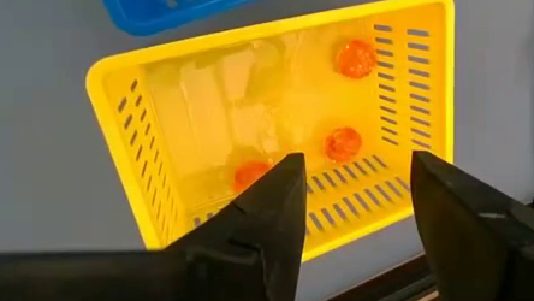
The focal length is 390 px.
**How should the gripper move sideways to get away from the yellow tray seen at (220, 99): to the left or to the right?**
right

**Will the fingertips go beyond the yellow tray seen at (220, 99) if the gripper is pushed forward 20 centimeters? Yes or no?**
yes

